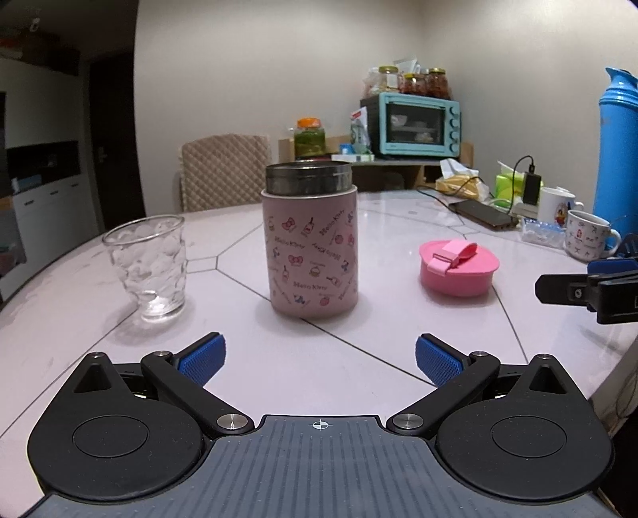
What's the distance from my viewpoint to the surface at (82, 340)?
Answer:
It's about 8.8 in away.
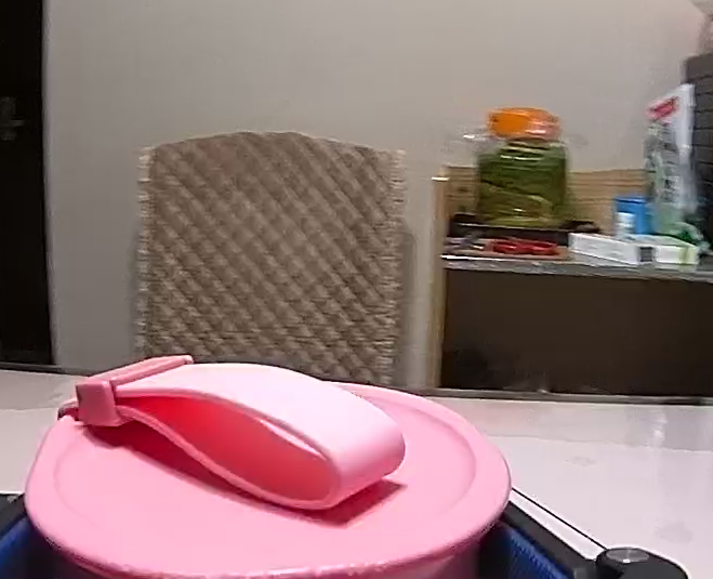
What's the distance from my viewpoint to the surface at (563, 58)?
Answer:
It's about 50.4 in away.
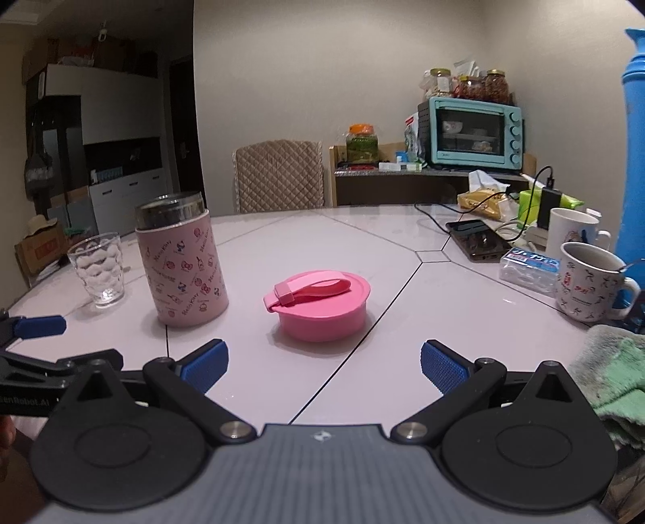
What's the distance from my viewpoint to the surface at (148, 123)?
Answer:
It's about 94.6 in away.
